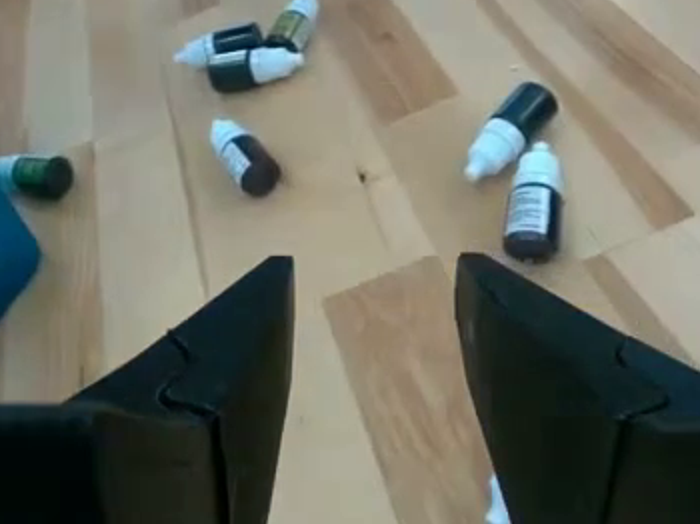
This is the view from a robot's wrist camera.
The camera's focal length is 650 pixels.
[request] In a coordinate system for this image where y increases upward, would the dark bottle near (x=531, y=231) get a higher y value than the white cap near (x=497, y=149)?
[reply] No.
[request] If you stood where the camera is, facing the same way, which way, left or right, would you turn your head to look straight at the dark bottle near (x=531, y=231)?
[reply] Right.
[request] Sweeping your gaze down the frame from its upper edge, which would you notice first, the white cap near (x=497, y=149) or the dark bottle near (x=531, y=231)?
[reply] The white cap.
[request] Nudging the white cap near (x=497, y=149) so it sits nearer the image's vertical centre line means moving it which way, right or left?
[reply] Left.
